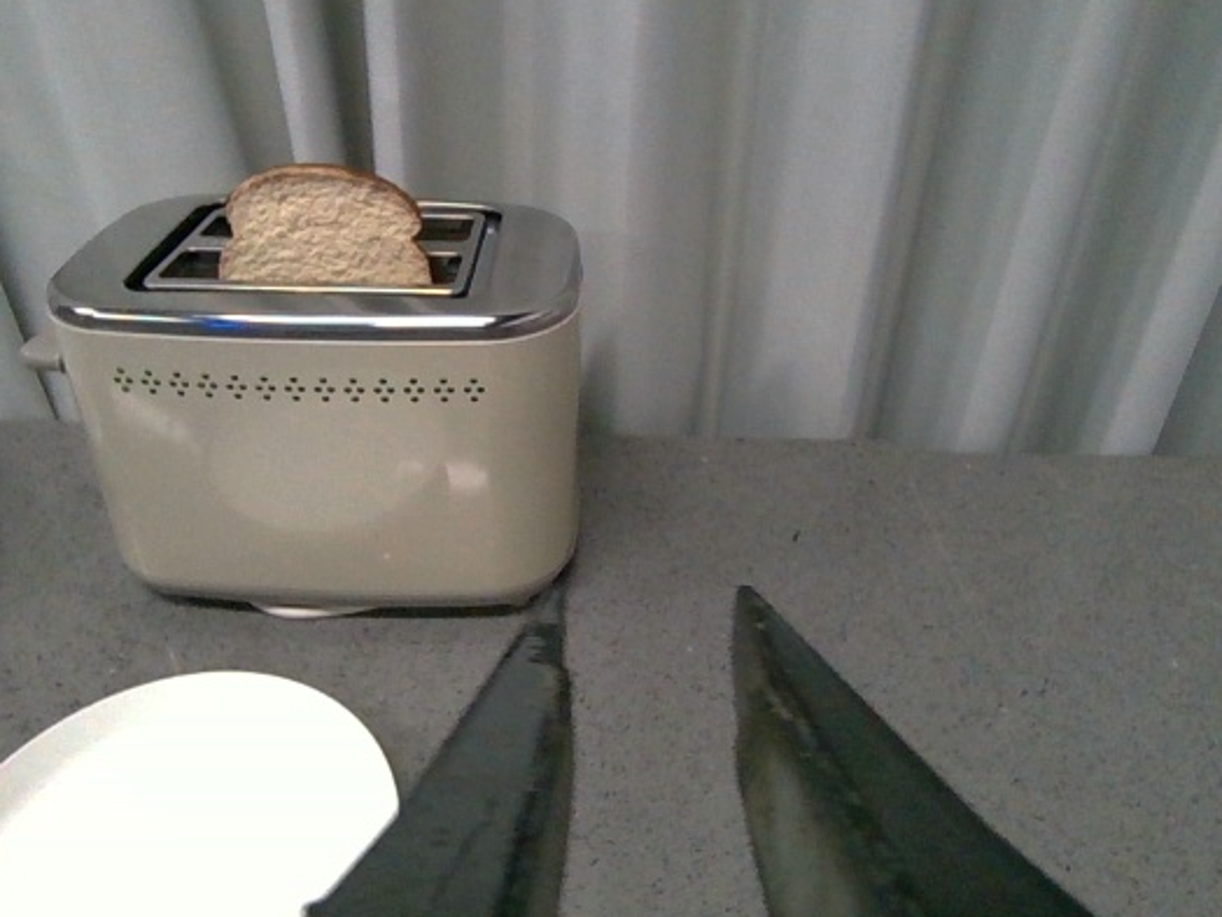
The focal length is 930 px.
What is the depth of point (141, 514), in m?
0.461
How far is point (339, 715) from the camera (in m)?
0.417
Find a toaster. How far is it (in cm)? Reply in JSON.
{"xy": [308, 449], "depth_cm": 42.9}
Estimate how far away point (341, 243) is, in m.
0.438
